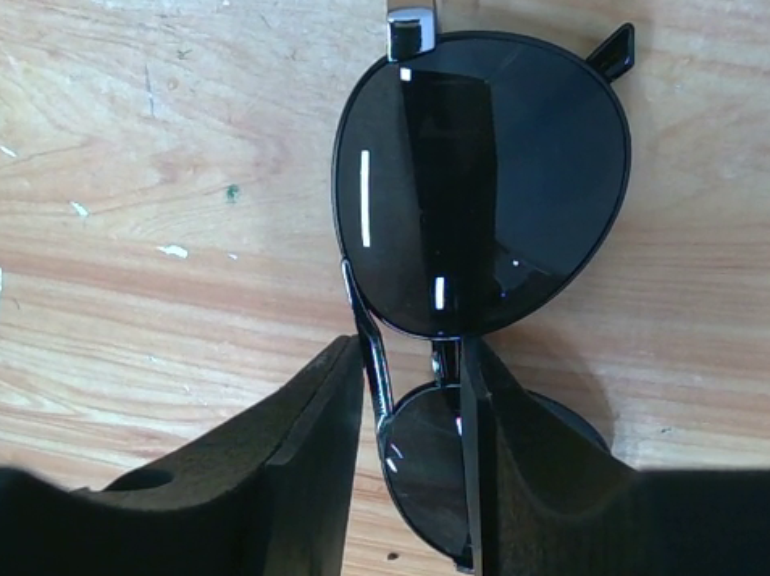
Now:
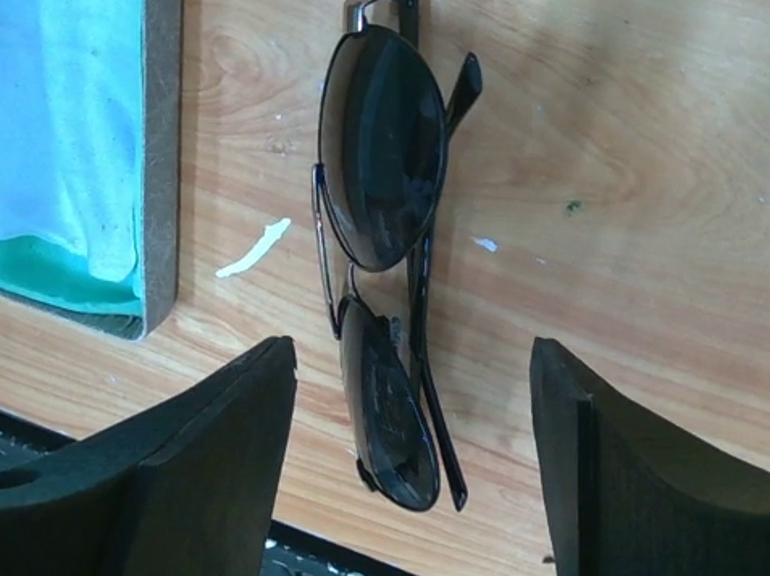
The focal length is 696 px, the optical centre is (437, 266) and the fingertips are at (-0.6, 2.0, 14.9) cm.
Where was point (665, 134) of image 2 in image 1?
[279, 90]
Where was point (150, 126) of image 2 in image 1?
out of view
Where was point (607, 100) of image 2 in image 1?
[208, 69]
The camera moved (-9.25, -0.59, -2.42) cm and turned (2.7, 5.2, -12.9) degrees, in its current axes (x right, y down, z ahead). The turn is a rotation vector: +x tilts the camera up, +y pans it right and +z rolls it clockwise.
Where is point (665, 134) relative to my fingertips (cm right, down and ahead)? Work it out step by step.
In image 1: (279, 90)
Lens distortion: small
With the camera's turn undone = (279, 90) rotated by (-2.7, -5.2, 12.9) degrees = (254, 83)
Shift in x = 254 - 665 = -411 px
Pixels from centre = 254 - 437 = -183 px
Depth = (focal length * move right - pixels from centre * move ahead) / shift = (696 * (-9.25) - (-183) * (-2.42)) / (-411) = (-6438 - 442.86) / (-411) = -6880.86 / (-411) = 16.7 cm
Right of the camera = (x - centre x) * depth / focal length = (665 - 437) * 16.7 / 696 = 5.5 cm
Down from the camera = (y - centre y) * depth / focal length = (134 - 266) * 16.7 / 696 = -3.2 cm
Offset = (right, down, depth) - fingertips = (5.5, -3.2, 16.7) - (-0.6, 2.0, 14.9) = (6.1, -5.2, 1.8) cm
Would the fingertips close on that exact spot? no
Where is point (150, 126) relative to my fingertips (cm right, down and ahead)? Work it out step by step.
In image 1: out of view, so can't triangulate
Depth: about 18.3 cm
Right of the camera = (x - centre x) * depth / focal length = (150 - 437) * 18.3 / 696 = -7.5 cm
Down from the camera = (y - centre y) * depth / focal length = (126 - 266) * 18.3 / 696 = -3.7 cm
Offset = (right, down, depth) - fingertips = (-7.5, -3.7, 18.3) - (-0.6, 2.0, 14.9) = (-6.9, -5.7, 3.4) cm
Would the fingertips close on that exact spot? no
